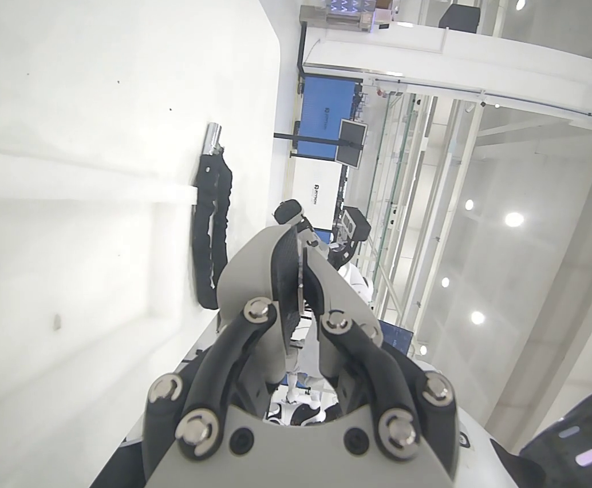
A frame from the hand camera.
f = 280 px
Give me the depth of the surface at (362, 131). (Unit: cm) 239.6
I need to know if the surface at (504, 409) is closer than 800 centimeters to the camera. Yep
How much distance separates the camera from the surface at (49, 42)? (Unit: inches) 6.2
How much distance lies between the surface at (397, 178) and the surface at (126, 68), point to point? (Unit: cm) 532.1
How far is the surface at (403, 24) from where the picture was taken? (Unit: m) 3.456
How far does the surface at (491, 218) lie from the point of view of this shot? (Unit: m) 4.324
